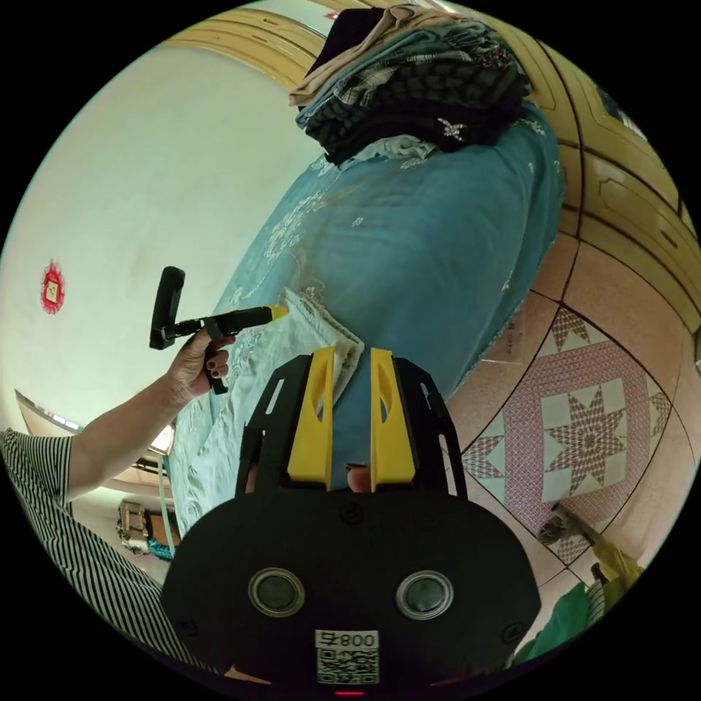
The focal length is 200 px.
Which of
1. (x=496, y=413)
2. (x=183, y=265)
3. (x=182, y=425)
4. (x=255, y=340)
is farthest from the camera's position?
(x=182, y=425)

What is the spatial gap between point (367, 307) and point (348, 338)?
5.3cm

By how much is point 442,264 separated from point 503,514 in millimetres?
896

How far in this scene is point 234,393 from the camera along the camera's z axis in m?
0.491

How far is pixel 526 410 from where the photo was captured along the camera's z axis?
574 millimetres

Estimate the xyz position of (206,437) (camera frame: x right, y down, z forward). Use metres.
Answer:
(-0.557, 0.308, 0.625)

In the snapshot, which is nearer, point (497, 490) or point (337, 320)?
point (337, 320)

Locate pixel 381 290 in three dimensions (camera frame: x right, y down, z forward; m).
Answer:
(0.040, -0.091, 0.276)

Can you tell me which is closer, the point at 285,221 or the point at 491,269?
the point at 491,269

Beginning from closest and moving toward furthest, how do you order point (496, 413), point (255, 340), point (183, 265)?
point (255, 340), point (496, 413), point (183, 265)

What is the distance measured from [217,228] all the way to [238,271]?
28.5 centimetres

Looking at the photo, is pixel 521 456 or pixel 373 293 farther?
pixel 521 456

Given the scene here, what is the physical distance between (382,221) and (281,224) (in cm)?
62.0

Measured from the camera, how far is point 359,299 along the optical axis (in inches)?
11.64

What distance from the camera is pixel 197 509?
1.727 feet

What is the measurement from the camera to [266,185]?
843mm

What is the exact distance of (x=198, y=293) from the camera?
38.40 inches

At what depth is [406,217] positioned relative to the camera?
0.283 meters

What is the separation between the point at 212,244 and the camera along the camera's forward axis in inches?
34.48

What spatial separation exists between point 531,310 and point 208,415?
134.4cm

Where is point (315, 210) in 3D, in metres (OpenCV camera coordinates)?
(-0.119, -0.458, 0.543)

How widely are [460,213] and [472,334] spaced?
0.664 ft

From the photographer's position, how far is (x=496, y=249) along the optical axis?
253mm
